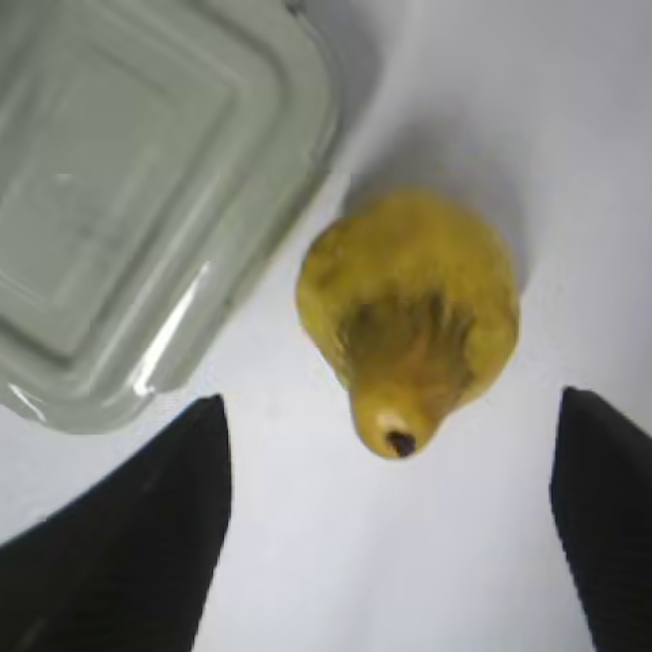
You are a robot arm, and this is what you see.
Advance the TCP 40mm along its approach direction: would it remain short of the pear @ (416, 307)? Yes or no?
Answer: Yes
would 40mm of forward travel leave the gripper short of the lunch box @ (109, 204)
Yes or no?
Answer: Yes
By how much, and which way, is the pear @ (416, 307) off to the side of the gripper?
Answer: Right 8mm
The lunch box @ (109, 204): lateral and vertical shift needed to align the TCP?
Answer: Left 75mm, up 22mm
